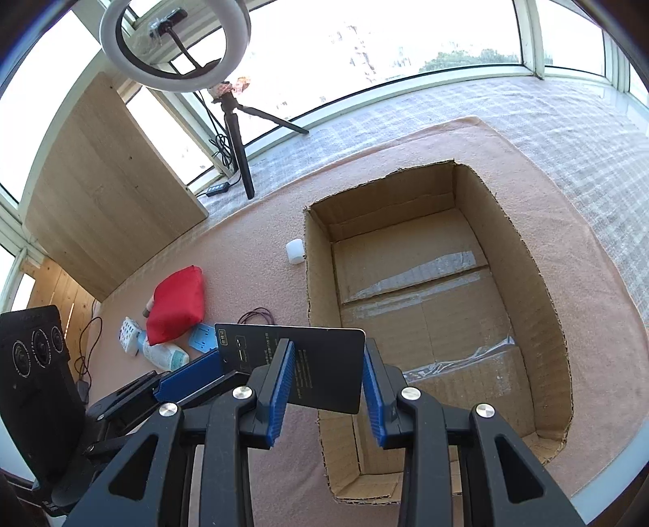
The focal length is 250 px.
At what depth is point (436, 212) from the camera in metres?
0.244

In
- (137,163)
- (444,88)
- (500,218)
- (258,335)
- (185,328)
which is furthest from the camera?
(444,88)

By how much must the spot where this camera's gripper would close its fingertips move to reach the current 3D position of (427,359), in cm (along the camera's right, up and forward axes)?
(8.3, -2.9, 5.9)

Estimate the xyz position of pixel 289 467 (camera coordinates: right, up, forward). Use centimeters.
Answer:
(-3.5, -17.7, 18.8)

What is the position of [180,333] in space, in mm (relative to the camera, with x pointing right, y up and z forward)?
(-198, -72, 294)

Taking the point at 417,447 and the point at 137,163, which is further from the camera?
the point at 137,163

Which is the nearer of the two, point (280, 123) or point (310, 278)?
point (310, 278)

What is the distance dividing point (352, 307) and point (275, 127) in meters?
0.463

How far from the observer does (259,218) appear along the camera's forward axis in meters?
0.367

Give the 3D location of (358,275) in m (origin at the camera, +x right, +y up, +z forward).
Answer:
(0.033, 0.005, 0.249)

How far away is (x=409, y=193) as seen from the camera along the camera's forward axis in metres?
0.229

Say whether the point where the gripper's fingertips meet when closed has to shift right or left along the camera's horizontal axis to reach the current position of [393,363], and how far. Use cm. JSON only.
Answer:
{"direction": "right", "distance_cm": 5.6}

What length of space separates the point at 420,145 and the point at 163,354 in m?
0.478

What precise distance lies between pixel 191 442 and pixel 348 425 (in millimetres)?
145

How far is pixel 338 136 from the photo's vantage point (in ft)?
1.329

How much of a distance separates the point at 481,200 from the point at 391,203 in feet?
0.300

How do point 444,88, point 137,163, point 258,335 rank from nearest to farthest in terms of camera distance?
point 258,335, point 137,163, point 444,88

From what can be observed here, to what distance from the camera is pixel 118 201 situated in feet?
1.200

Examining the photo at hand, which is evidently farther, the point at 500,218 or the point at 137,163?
the point at 137,163

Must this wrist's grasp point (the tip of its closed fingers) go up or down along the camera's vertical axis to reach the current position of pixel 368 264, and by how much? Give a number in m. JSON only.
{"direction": "up", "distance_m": 0.053}

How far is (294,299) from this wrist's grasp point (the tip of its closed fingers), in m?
0.149

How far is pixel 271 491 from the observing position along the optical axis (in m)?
0.179

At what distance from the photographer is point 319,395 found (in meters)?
0.115

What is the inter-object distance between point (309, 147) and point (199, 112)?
241 mm

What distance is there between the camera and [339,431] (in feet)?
0.522

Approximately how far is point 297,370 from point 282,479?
6.46 inches

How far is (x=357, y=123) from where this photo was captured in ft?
1.336
